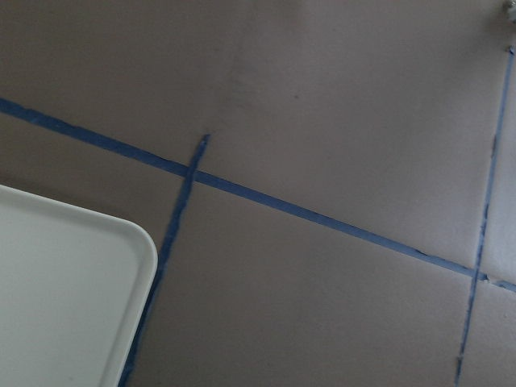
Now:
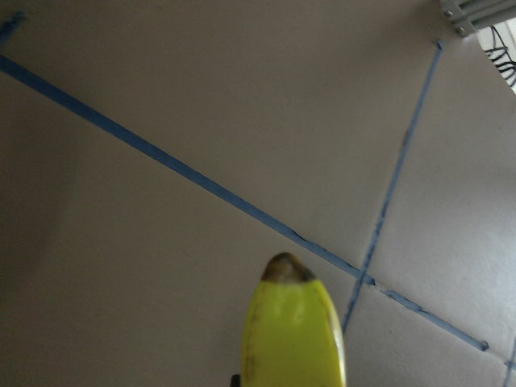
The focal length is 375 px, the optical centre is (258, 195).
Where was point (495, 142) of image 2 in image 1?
[458, 87]
